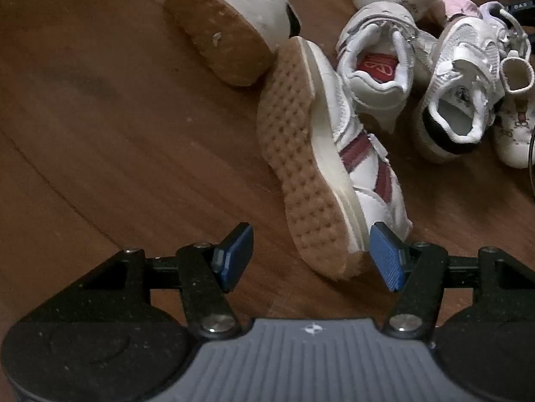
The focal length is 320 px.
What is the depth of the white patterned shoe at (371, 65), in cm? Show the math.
Physical span: about 6.0 cm
Edges: (337, 61), (413, 70)
Apparent span = sqrt((413 - 337)^2 + (70 - 61)^2) = 77 px
Depth = focal length * physical span / apparent span = 320 * 6.0 / 77 = 24.9 cm
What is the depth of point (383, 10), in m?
0.289
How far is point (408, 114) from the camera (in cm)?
31.4
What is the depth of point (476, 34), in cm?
27.4
